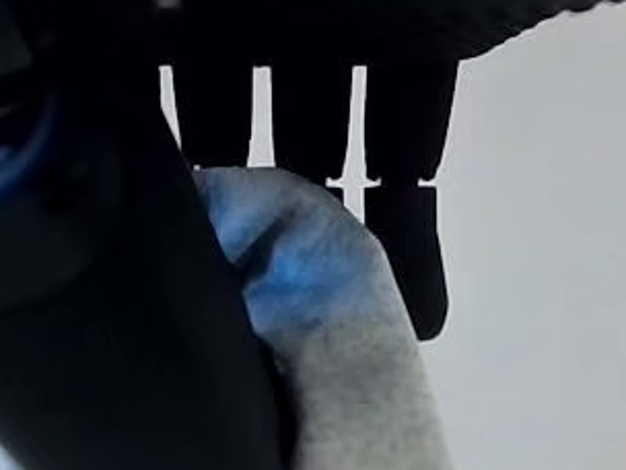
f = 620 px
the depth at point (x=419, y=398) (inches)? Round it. 3 in or so.
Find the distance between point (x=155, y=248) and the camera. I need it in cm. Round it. The depth is 6 cm.
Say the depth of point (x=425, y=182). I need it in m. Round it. That's 0.15 m.
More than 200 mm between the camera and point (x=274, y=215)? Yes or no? No
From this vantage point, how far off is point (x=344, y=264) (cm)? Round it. That's 9 cm.
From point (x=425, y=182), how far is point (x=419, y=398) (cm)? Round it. ~8 cm
